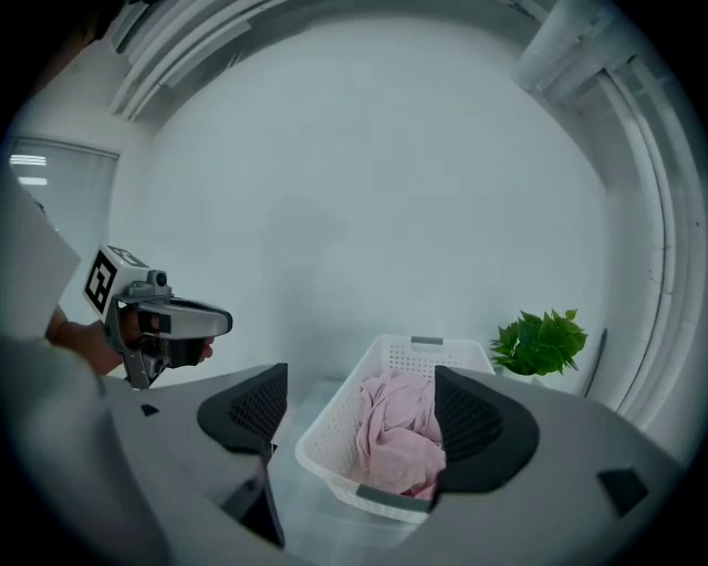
Comparing how far the spot at pixel (440, 168) and the spot at pixel (245, 320) are from the camera, the farther is the spot at pixel (245, 320).
The distance from the camera to the spot at pixel (448, 265) is 46 cm.
The distance of the spot at pixel (486, 315) from the spot at pixel (440, 168) is about 49 cm.
The camera sees the spot at pixel (309, 170) at a depth of 50 cm.
The spot at pixel (385, 196) sits 47 cm from the camera.
The spot at pixel (365, 133) is at a depth of 44 cm.
From the viewpoint of this photo, the spot at pixel (486, 315) is 45 cm away.
